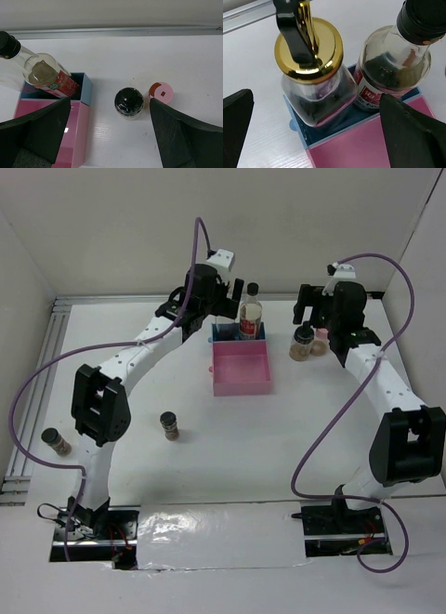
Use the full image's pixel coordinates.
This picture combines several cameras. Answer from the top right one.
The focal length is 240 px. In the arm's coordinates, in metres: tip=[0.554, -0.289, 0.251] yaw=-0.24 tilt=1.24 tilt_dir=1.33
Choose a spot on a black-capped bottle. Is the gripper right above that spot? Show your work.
Black-capped bottle: pixel (396, 62)
Where the gripper would land: (319, 128)
Error right in the image: about 0.064 m
Error up in the image: about 0.036 m
Image right, in the arm's axes = (cos(yaw), sin(yaw)) = (cos(-0.24), sin(-0.24)) = (0.971, -0.238)
Image up, in the arm's axes = (-sin(yaw), cos(yaw)) = (0.238, 0.971)
Move = error right * image right + error up * image up = 0.064 * (0.971, -0.238) + 0.036 * (0.238, 0.971) = (0.071, 0.020) m
Goal = tip + move = (0.554, -0.289) + (0.071, 0.020) = (0.625, -0.269) m
Length of the move = sqrt(0.071^2 + 0.020^2) = 0.074 m
Lined up (within 0.02 m)? 0.074 >= 0.02, so no
